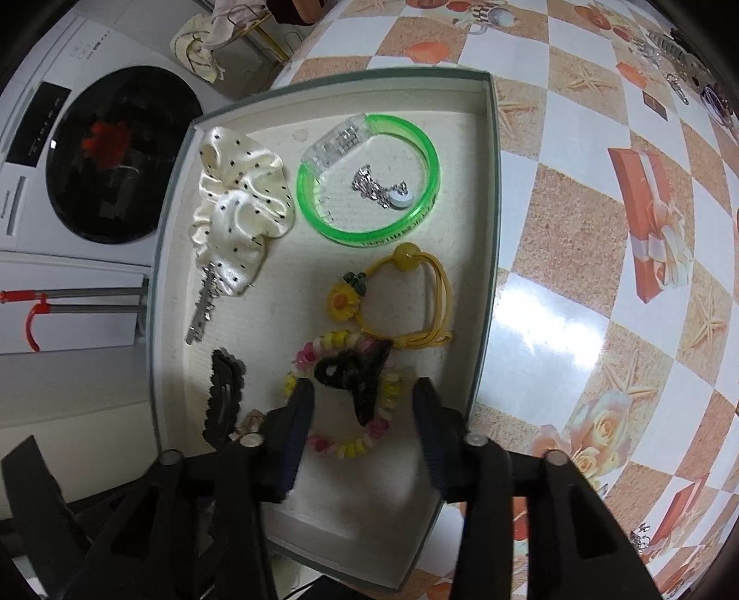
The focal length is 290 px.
How far back from the lens is the checkered orange-and-white tabletop at <578, 286>? Reply in plain English.
It's 11.1 centimeters away.
What's the front-to-back distance from the spot at pixel <331, 290> to the spot at pixel <185, 375>, relative to the camera? Reply in plain English.
Looks like 4.9 centimeters.
So how far away from us is the sunflower charm at <344, 300> in this picture? Reply in plain English.
Around 14.0 centimeters.
